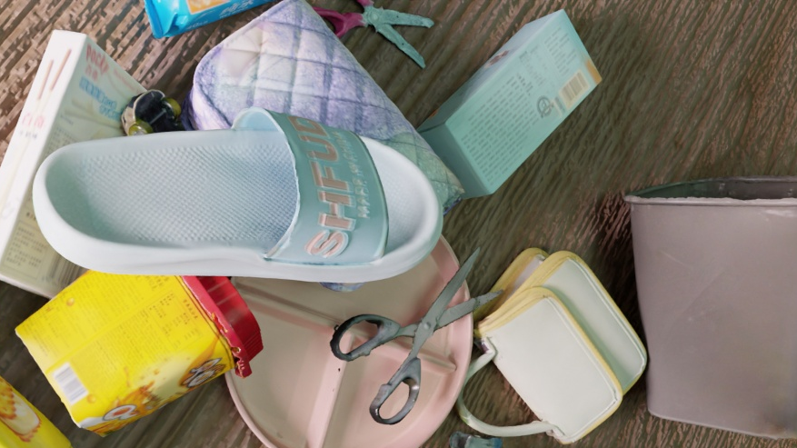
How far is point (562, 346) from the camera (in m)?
0.728
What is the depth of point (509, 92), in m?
0.698
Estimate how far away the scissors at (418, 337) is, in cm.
68.3
